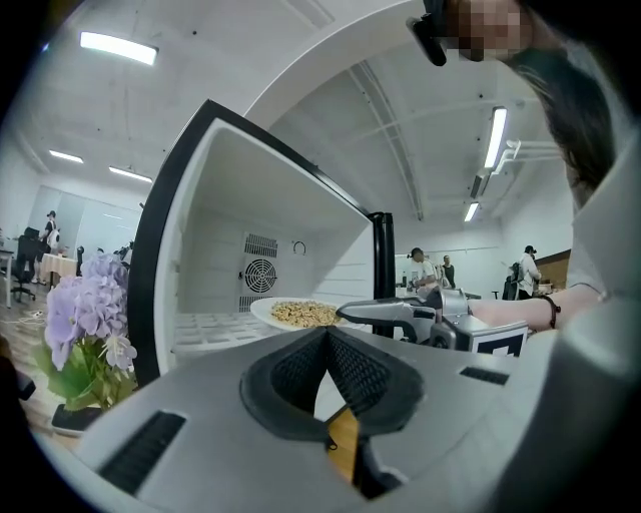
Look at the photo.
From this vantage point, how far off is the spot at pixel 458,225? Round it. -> 411 cm
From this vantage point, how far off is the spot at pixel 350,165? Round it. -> 283 cm
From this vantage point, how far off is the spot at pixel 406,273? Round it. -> 489 cm
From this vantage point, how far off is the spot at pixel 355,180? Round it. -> 327 cm
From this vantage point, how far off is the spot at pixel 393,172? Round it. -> 290 cm
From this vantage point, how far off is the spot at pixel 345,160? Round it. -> 270 cm
